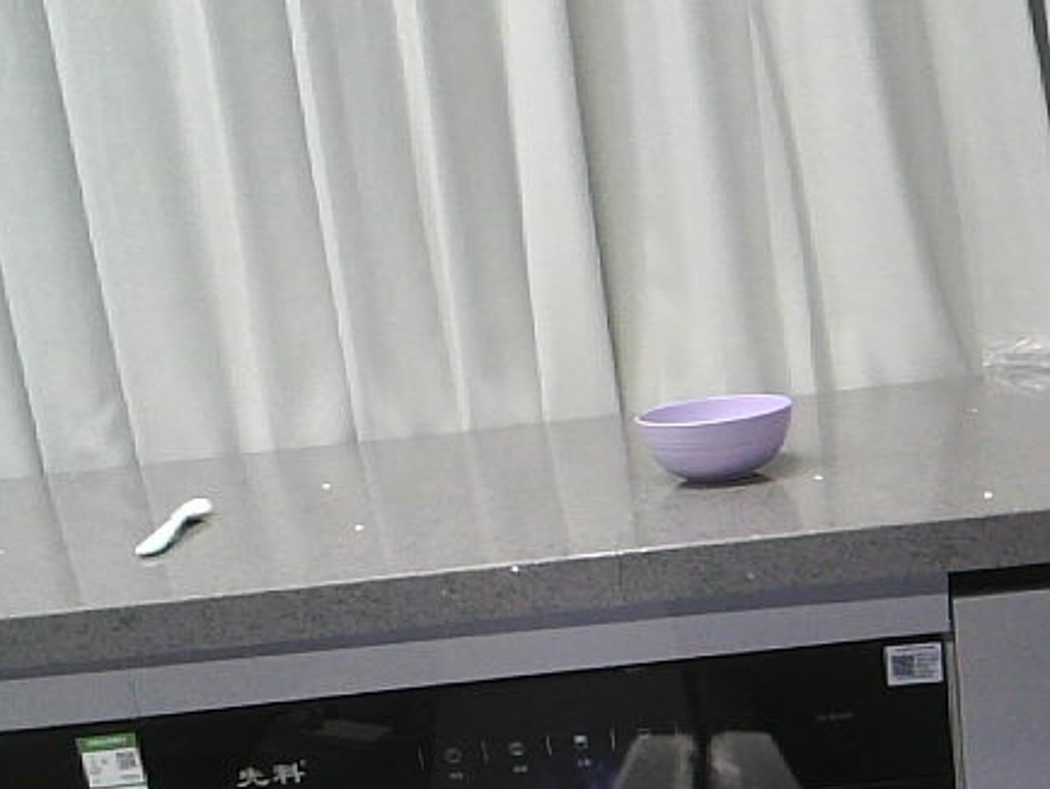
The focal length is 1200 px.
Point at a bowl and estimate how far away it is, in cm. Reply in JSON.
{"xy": [714, 439], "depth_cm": 98.7}
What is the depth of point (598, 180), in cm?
140.0
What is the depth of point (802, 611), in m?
0.85
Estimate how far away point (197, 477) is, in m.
1.35
